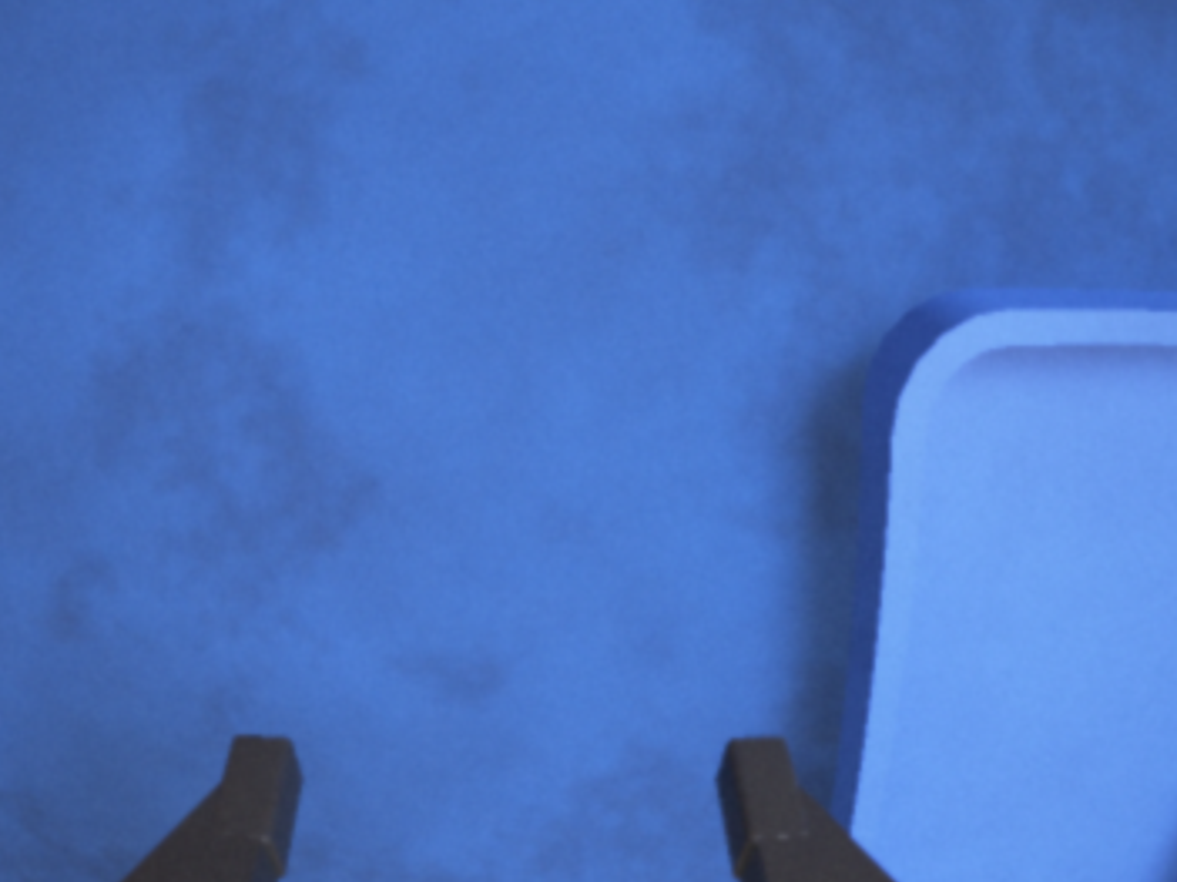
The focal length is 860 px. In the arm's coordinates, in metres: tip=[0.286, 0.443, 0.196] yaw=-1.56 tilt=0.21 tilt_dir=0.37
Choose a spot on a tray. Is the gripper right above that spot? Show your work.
Tray: pixel (1094, 608)
Spot straight below the gripper: (540, 486)
Error right in the picture ≈ 0.161 m
Error up in the picture ≈ -0.026 m
Picture right, in the arm's axes = (cos(yaw), sin(yaw)) = (cos(-1.56), sin(-1.56)) = (0.011, -1.000)
Picture up, in the arm's axes = (-sin(yaw), cos(yaw)) = (1.000, 0.011)
Move = error right × picture right + error up × picture up = 0.161 × (0.011, -1.000) + (-0.026) × (1.000, 0.011) = (-0.024, -0.161) m
Goal = tip + move = (0.286, 0.443) + (-0.024, -0.161) = (0.262, 0.282) m
Distance to move = √((-0.024)² + (-0.161)²) = 0.163 m
Lined up (within 0.02 m)? 0.163 ≥ 0.02, so no
